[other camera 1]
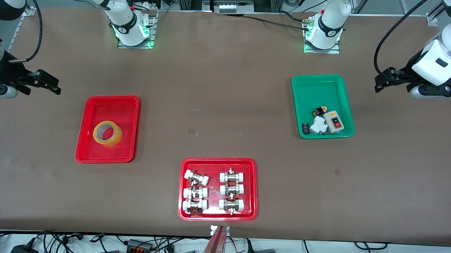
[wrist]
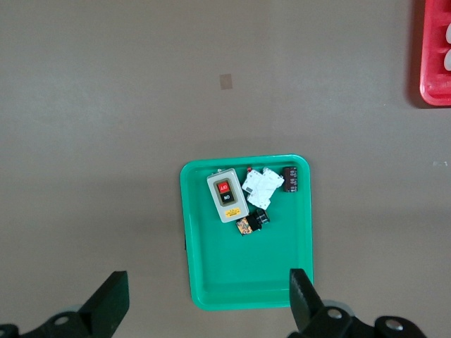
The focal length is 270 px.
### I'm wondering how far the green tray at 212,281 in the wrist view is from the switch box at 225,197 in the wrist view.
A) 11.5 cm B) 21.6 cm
B

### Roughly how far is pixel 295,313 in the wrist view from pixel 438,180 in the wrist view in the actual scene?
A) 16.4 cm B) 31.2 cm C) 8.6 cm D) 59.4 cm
D

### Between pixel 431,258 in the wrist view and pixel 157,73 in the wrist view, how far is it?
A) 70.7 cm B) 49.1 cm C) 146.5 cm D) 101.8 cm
A

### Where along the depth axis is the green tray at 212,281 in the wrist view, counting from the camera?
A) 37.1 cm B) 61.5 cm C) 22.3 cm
B

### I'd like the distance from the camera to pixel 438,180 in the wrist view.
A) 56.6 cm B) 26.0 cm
A

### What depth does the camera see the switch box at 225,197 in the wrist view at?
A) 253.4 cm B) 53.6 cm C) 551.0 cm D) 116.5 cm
B

